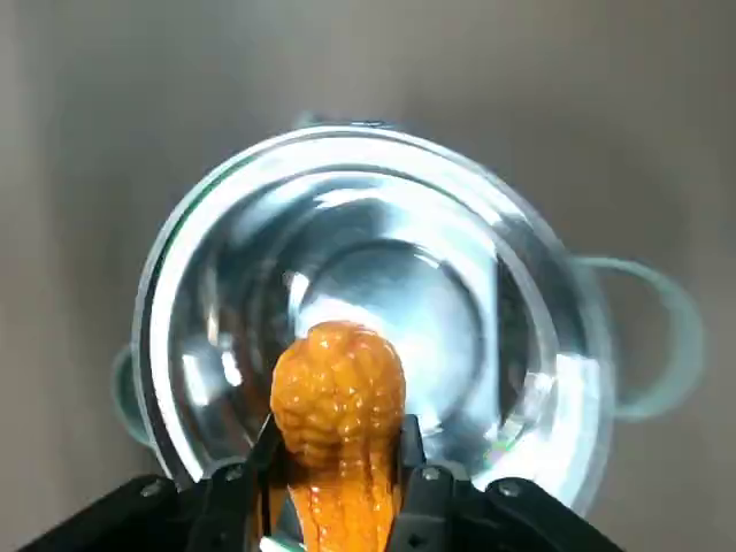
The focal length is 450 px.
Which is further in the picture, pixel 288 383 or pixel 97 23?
pixel 97 23

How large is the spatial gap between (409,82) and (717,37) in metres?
0.190

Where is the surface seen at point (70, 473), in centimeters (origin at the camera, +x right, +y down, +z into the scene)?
(-30.9, 20.2, 45.7)

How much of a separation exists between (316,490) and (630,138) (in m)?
0.287

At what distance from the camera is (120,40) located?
404mm

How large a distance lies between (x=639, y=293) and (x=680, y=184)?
73 mm

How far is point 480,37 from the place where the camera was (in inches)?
12.22

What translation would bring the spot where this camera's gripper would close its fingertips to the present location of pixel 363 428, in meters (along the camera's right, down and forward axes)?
(0.007, -0.011, -0.028)

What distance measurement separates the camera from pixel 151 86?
0.397 meters

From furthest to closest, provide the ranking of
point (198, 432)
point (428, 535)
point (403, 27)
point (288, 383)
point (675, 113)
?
1. point (403, 27)
2. point (675, 113)
3. point (198, 432)
4. point (288, 383)
5. point (428, 535)

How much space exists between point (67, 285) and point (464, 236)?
405 mm

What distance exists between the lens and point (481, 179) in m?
0.203

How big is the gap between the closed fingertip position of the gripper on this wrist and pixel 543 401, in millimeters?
124

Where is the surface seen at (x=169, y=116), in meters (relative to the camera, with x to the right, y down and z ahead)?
(-0.178, -0.144, 0.394)

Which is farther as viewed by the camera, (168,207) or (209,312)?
(168,207)

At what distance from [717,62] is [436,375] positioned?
0.842 feet

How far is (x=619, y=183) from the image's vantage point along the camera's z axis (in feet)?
0.956

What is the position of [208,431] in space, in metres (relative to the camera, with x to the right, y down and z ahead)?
(-0.093, 0.089, 0.257)

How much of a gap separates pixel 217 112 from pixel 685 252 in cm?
36.8

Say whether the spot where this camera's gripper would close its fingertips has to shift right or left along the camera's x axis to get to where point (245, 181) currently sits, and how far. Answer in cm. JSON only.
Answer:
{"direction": "left", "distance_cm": 5.4}

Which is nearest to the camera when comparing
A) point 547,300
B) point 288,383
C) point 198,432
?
point 288,383

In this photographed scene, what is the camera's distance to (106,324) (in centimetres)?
43.2

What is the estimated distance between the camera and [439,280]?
0.273 metres

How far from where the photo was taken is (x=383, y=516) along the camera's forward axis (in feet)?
0.435

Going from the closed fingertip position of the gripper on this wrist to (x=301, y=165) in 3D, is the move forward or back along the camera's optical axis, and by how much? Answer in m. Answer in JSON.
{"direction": "forward", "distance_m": 0.058}

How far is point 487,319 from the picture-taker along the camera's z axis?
0.261 meters

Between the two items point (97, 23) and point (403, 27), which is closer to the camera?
point (403, 27)
